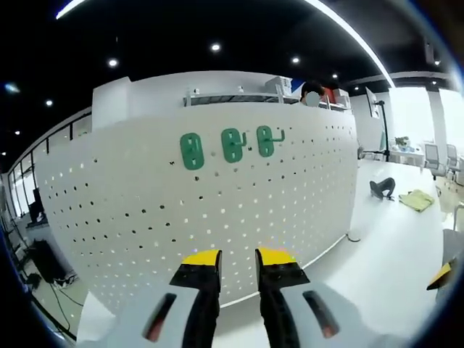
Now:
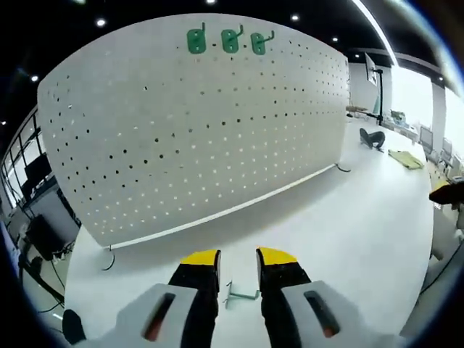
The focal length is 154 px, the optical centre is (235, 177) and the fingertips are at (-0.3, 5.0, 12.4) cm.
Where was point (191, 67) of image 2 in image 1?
[189, 187]
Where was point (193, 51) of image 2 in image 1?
[190, 166]
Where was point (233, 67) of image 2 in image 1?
[237, 181]
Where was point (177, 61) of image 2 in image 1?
[173, 176]
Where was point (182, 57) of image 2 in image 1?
[178, 174]
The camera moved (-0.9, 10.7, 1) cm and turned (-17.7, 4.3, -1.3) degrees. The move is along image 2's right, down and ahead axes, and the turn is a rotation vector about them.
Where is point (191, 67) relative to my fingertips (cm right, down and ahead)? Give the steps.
Same point in image 1: (189, 187)
Lens distortion: too large to triangulate
Depth by eye ~ 16.5 cm
Right of the camera ~ -6.0 cm
Down from the camera ~ -15.1 cm
Offset = (right, down, depth) - fingertips = (-6.0, -15.1, 16.5) - (-0.3, 5.0, 12.4) = (-5.7, -20.1, 4.1) cm
Between the fingers? no
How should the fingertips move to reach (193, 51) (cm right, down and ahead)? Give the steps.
Same point in image 1: (190, 166)
Lens distortion: too large to triangulate
Depth by eye ~ 15.3 cm
Right of the camera ~ -5.8 cm
Down from the camera ~ -17.6 cm
Offset = (right, down, depth) - fingertips = (-5.8, -17.6, 15.3) - (-0.3, 5.0, 12.4) = (-5.5, -22.6, 2.9) cm
Between the fingers? no
